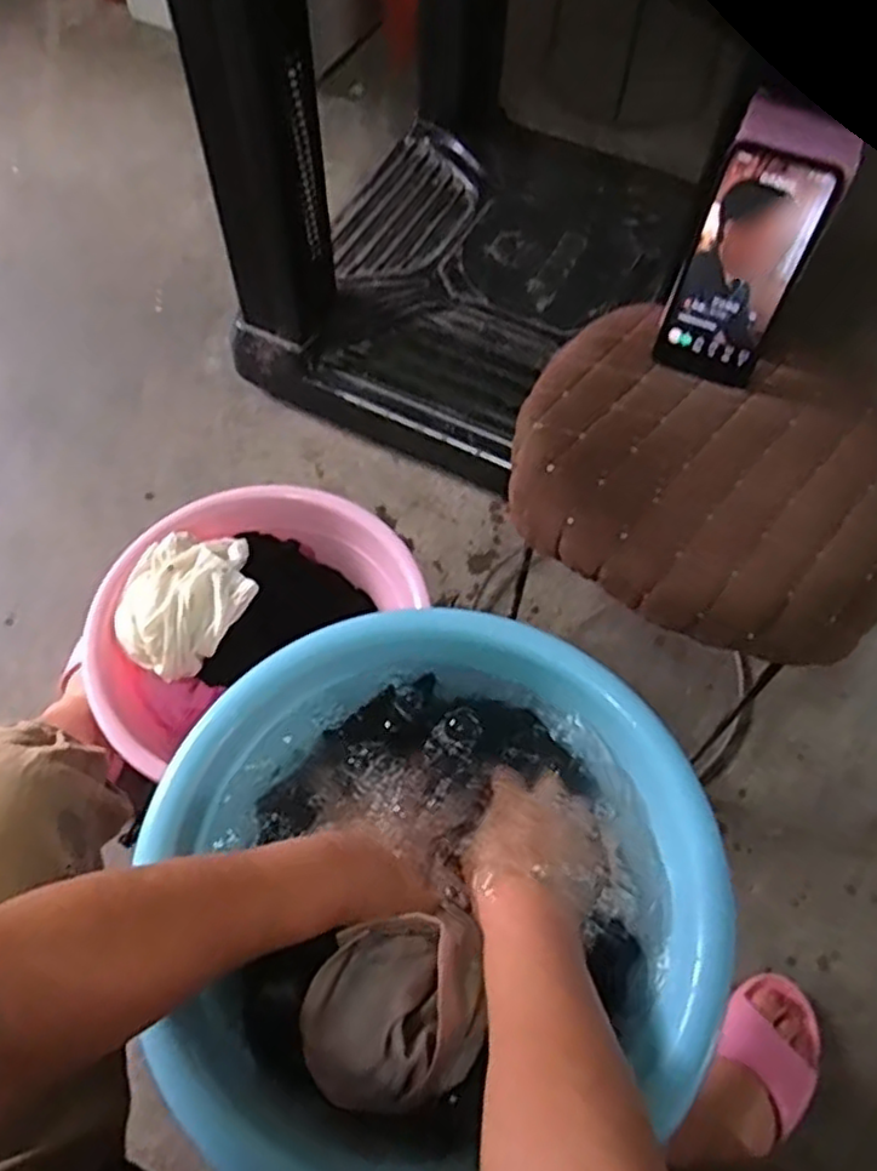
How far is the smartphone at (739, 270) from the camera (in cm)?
57.6
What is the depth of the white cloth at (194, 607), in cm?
86.1
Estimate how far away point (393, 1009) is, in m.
0.431
